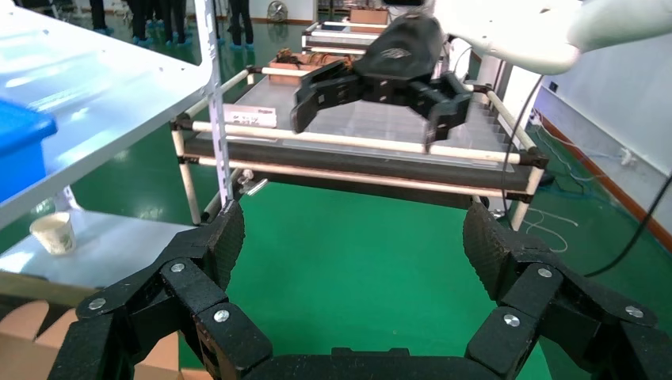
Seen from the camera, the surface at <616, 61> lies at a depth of 226 cm.
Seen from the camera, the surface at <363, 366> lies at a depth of 7 cm.
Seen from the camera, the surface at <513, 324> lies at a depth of 8 cm.
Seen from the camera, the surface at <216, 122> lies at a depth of 68 cm.
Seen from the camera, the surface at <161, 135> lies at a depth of 258 cm.
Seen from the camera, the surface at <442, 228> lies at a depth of 74 cm.
